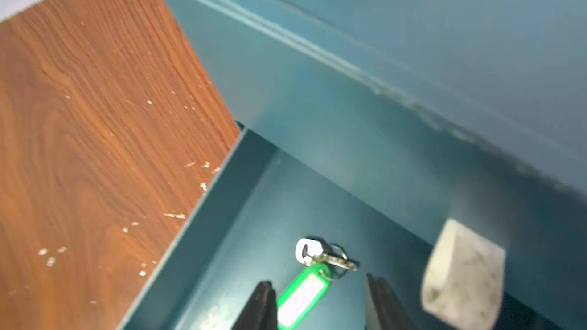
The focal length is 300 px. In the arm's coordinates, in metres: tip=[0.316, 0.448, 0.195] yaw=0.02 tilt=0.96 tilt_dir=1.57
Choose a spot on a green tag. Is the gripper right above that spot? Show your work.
Green tag: at (302, 298)
Spot straight below the gripper: (297, 299)
Offset right in the picture ≈ 0.003 m
Offset up in the picture ≈ 0.001 m
Picture right, in the arm's axes = (cos(yaw), sin(yaw)) = (cos(0.02), sin(0.02)) = (1.000, 0.020)
Picture up, in the arm's axes = (-sin(yaw), cos(yaw)) = (-0.020, 1.000)
Move = offset right * picture right + offset up * picture up = 0.003 * (1.000, 0.020) + 0.001 * (-0.020, 1.000) = (0.003, 0.001) m
New position = tip + move = (0.316, 0.448) + (0.003, 0.001) = (0.319, 0.449) m
Distance to move = sqrt(0.003^2 + 0.001^2) = 0.003 m
Lined up (within 0.02 m)? 0.003 < 0.02, so yes
